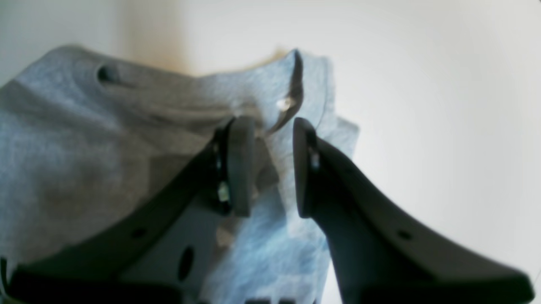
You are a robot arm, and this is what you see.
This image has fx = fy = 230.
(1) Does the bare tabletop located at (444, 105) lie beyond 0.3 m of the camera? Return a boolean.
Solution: False
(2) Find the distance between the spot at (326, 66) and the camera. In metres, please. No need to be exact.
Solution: Approximately 0.20 m
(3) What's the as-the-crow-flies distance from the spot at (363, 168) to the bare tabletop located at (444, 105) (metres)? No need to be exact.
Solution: Approximately 0.09 m
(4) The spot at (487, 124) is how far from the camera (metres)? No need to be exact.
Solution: Approximately 0.20 m
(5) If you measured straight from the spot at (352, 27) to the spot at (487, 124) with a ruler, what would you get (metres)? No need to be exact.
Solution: Approximately 0.15 m
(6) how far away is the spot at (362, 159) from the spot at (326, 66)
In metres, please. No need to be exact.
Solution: Approximately 0.08 m
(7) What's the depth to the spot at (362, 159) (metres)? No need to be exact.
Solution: Approximately 0.20 m
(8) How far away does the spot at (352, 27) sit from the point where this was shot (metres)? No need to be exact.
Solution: Approximately 0.21 m
